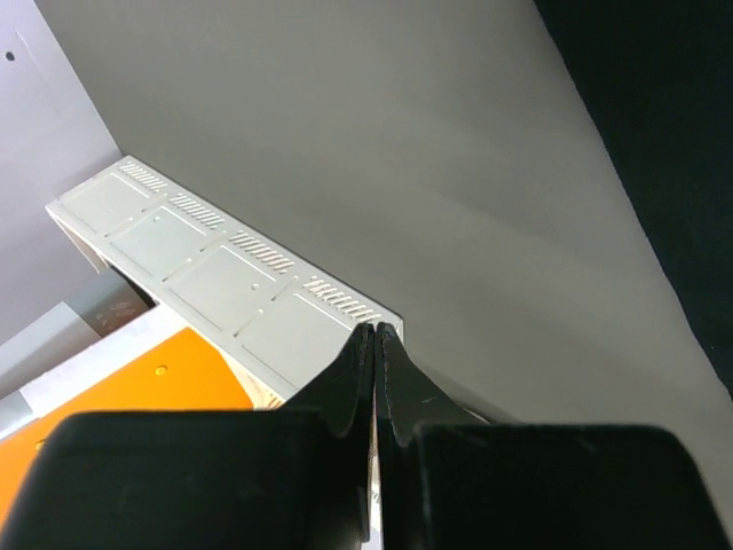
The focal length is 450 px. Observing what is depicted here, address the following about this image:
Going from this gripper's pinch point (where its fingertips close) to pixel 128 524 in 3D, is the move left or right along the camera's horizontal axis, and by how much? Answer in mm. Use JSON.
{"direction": "left", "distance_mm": 17}

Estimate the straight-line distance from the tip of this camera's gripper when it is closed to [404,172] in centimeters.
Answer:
8.6

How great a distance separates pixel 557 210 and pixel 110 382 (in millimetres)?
308

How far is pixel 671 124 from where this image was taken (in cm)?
12.0

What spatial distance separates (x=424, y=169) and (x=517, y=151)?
46 millimetres

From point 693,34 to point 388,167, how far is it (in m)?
0.124

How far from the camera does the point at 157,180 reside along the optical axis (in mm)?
405

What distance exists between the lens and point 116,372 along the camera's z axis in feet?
1.020

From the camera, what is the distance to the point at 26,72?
0.355m

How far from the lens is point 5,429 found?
0.931 ft

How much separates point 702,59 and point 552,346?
143 mm

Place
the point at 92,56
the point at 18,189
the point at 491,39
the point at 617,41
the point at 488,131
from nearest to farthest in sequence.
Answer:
the point at 617,41 → the point at 491,39 → the point at 488,131 → the point at 92,56 → the point at 18,189

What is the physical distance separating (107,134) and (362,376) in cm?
44.4

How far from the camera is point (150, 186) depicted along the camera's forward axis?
1.316 feet

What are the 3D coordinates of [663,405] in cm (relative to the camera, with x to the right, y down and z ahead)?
(13.0, 5.8, 19.8)

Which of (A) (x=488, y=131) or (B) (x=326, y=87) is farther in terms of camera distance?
(B) (x=326, y=87)

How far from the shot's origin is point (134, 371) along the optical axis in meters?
0.318

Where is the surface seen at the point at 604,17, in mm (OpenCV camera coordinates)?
(59, -66, 113)

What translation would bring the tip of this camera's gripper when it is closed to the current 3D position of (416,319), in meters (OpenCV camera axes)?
(0.027, 0.009, 0.140)

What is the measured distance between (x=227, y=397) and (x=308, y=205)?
8.04 inches

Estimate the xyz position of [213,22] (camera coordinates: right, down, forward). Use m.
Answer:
(-0.078, -0.124, 0.217)

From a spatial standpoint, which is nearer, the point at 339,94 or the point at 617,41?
the point at 617,41

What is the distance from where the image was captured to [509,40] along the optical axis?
134 mm

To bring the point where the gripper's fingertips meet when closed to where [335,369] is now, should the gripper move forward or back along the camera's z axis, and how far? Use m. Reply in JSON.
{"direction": "back", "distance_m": 0.047}

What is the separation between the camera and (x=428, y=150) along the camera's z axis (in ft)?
0.606

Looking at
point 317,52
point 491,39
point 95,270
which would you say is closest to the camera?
point 491,39

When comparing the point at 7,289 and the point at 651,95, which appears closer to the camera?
the point at 651,95
